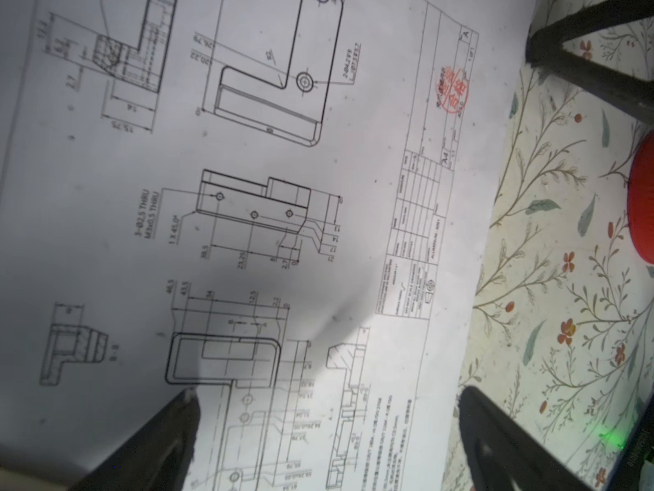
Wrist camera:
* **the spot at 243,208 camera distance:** 4.3 inches
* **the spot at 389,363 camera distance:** 5.4 inches
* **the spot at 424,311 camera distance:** 5.7 inches
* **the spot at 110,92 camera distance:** 3.6 inches
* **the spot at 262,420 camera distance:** 4.5 inches
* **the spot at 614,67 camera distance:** 7.7 inches
